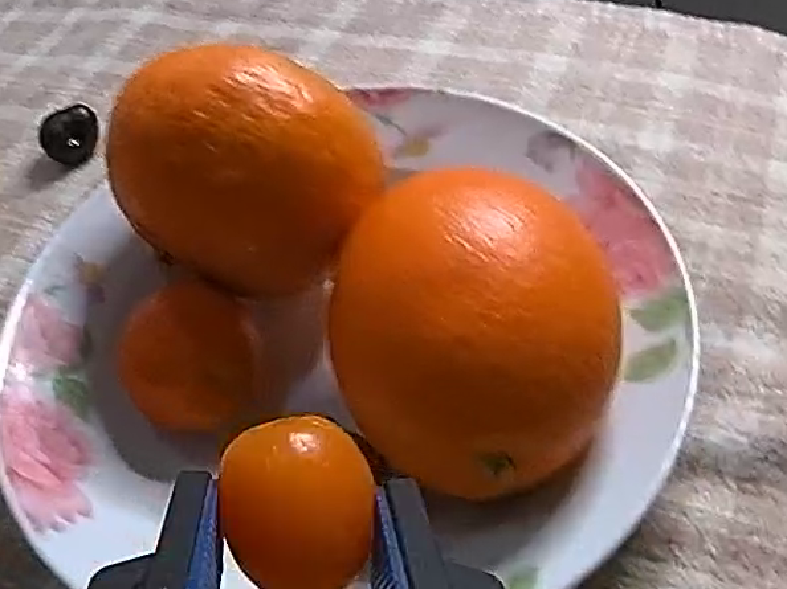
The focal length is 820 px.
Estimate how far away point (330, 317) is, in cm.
17.8
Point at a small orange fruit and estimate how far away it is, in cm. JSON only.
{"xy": [292, 483], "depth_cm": 11.3}
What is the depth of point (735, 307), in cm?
20.9
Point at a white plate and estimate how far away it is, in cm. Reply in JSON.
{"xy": [85, 471], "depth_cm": 19.5}
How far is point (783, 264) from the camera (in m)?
0.215
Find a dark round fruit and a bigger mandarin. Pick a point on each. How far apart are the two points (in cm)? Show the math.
Dark round fruit: at (70, 130), depth ≈ 30.7 cm
Bigger mandarin: at (476, 303), depth ≈ 15.1 cm
Offset in the image plane ≈ 13.7 cm
Depth offset = 30.7 - 15.1 = 15.6 cm
Distance = sqrt(offset in the image plane^2 + depth offset^2) = sqrt(13.7^2 + 15.6^2) = 20.8 cm
